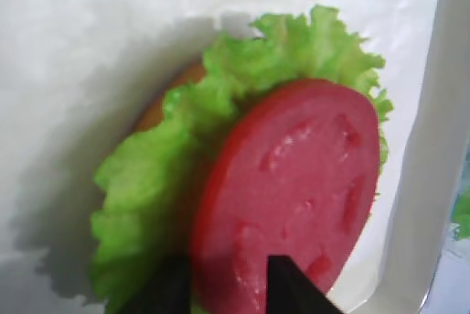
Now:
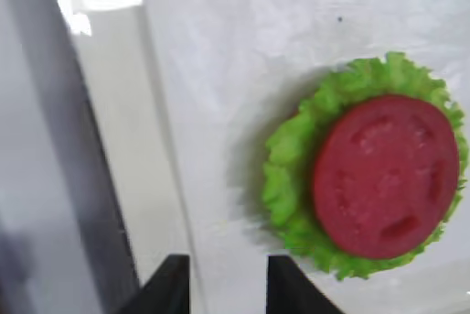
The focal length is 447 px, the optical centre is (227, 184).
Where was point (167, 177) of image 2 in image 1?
out of view
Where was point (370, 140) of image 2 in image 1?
[281, 160]
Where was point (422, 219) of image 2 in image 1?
[333, 257]
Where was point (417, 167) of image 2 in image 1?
[335, 191]
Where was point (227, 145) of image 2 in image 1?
[12, 170]
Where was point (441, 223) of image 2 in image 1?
[347, 252]
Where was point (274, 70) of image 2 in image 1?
[107, 18]
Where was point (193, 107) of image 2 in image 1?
out of view
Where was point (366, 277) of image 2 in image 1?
out of view
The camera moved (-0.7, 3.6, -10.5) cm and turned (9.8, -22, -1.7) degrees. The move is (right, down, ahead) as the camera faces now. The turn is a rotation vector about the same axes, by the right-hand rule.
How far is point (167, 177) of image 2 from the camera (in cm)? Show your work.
Same point in image 1: out of view, so can't triangulate
Estimated depth ≈ 22.4 cm
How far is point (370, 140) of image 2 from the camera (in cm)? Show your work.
Same point in image 1: (281, 160)
Lens distortion: small
Without the rotation = (281, 160) rotated by (-9.8, 22, 1.7) degrees = (475, 244)
Shift in x = 475 - 370 = 105 px
Pixels from centre = 475 - 227 = 248 px
Depth = (focal length × move right - pixels from centre × move ahead) / shift = (447 × (-0.7) - 248 × (-10.5)) / 105 = (-312.9 - (-2604)) / 105 = 2291.1 / 105 = 21.8 cm
